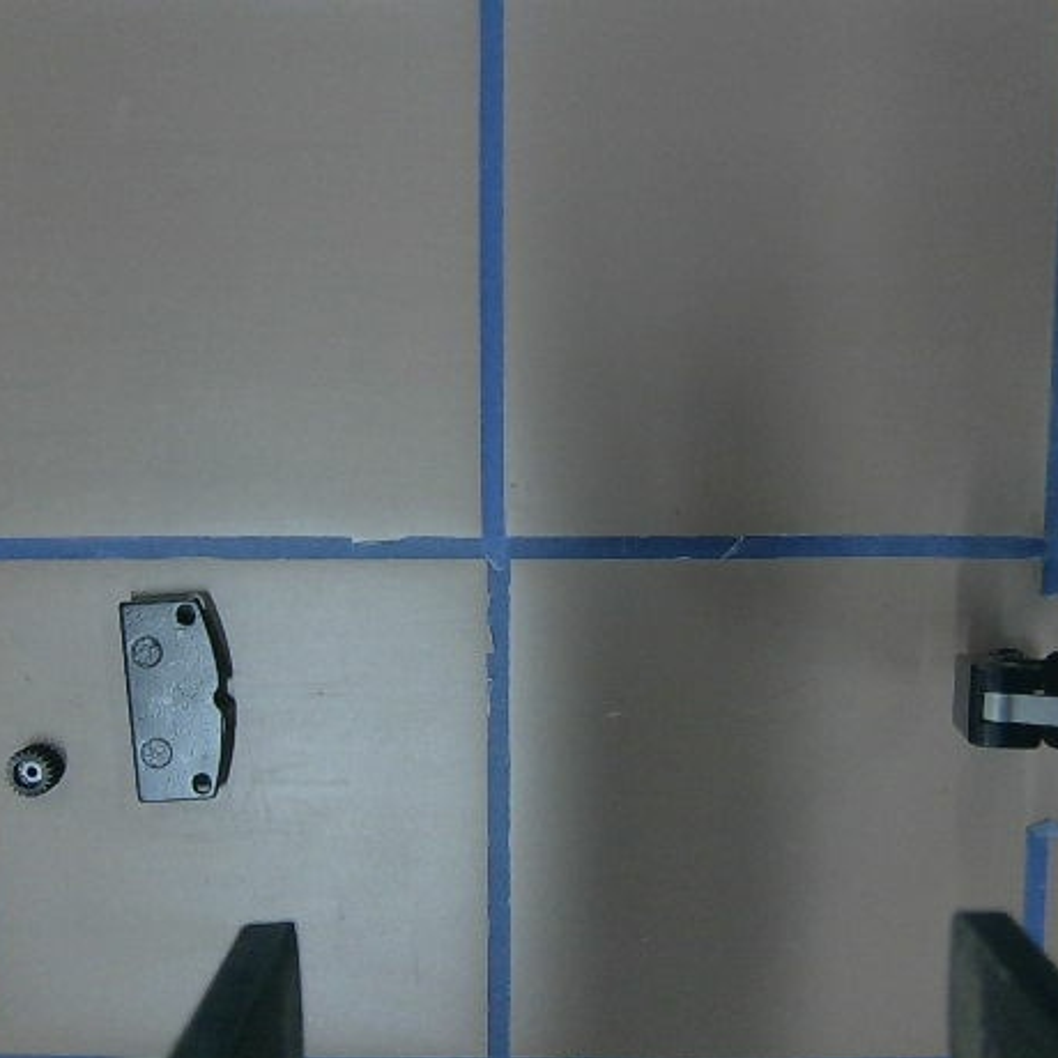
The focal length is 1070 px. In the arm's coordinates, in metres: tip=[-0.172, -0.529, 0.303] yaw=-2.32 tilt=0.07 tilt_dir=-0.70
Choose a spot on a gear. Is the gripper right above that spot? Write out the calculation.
Gear: at (35, 769)
Where the gripper would land: (572, 653)
Error right in the image ~ -0.237 m
Error up in the image ~ -0.047 m
Image right, in the arm's axes = (cos(yaw), sin(yaw)) = (cos(-2.32), sin(-2.32)) = (-0.681, -0.732)
Image up, in the arm's axes = (-sin(yaw), cos(yaw)) = (0.732, -0.681)
Move = error right * image right + error up * image up = -0.237 * (-0.681, -0.732) + (-0.047) * (0.732, -0.681) = (0.127, 0.205) m
Target = tip + move = (-0.172, -0.529) + (0.127, 0.205) = (-0.045, -0.324) m
Length of the move = sqrt(0.127**2 + 0.205**2) = 0.241 m
Lined up (within 0.02 m)? 0.241 >= 0.02, so no
